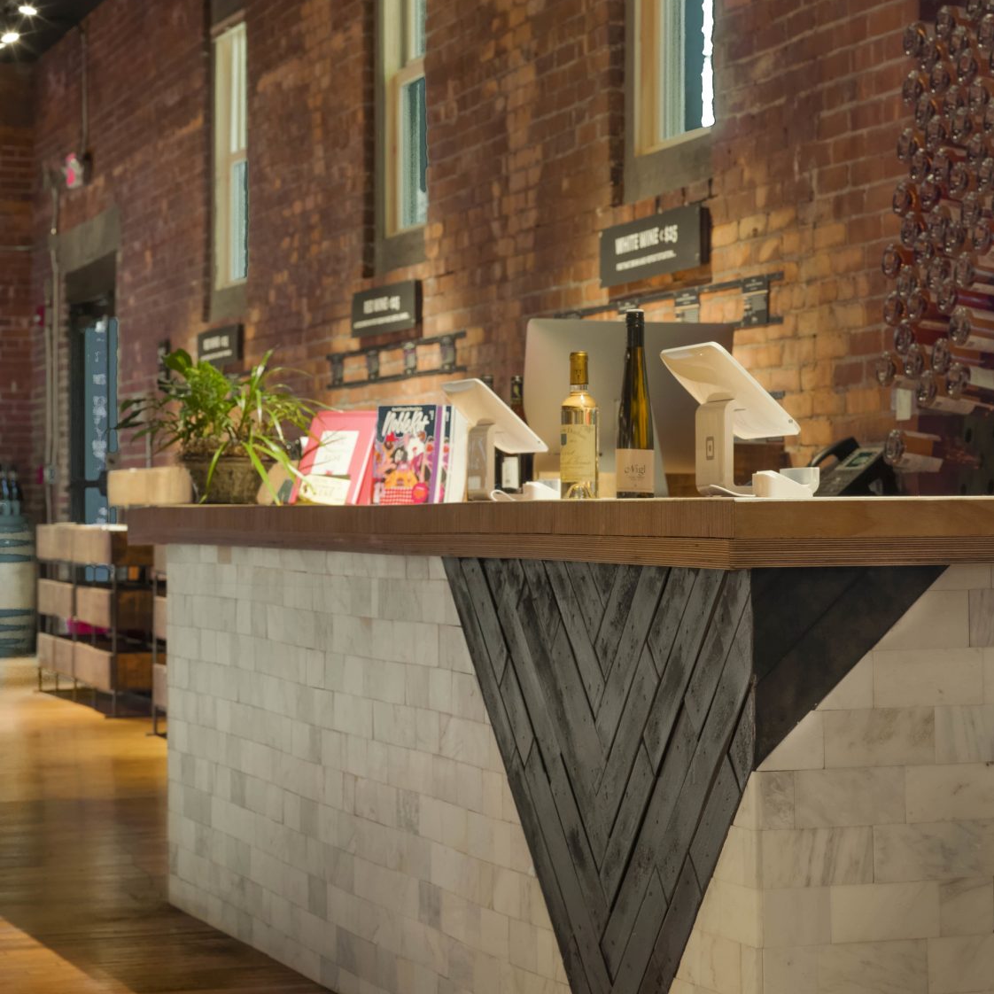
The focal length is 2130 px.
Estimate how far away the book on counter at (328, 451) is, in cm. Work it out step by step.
Edge pixels: (333, 409), (333, 505)
Real size ≈ 21.6 cm
Apparent size = 505 - 409 = 96 px
Distance = focal length × real size / apparent size = 2130 × 21.6 / 96 = 479.2 cm
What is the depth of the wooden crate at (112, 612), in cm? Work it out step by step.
Edge pixels: (74, 608), (151, 611)
Real size ≈ 40.1 cm
Apparent size = √((151 - 74)² + (611 - 608)²) = 77 px
Distance = focal length × real size / apparent size = 2130 × 40.1 / 77 = 1109.3 cm
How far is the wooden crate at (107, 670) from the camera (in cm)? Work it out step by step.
Edge pixels: (73, 664), (151, 675)
Real size ≈ 40.2 cm
Apparent size = √((151 - 73)² + (675 - 664)²) = 79 px
Distance = focal length × real size / apparent size = 2130 × 40.2 / 79 = 1083.9 cm
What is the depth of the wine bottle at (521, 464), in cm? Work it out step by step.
Edge pixels: (516, 375), (516, 490)
Real size ≈ 25.2 cm
Apparent size = 490 - 375 = 115 px
Distance = focal length × real size / apparent size = 2130 × 25.2 / 115 = 466.7 cm
